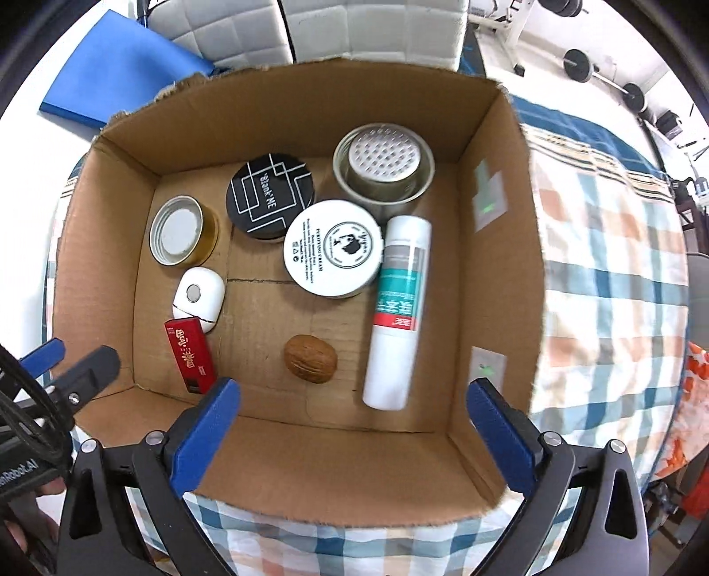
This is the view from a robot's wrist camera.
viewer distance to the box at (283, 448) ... 16.4 cm.
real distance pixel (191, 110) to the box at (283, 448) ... 25.3 cm.
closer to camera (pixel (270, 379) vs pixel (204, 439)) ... Pixel (204, 439).
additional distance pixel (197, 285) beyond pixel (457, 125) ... 3.5 cm.
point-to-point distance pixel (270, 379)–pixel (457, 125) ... 24.3 cm.
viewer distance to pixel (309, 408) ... 20.3 cm.
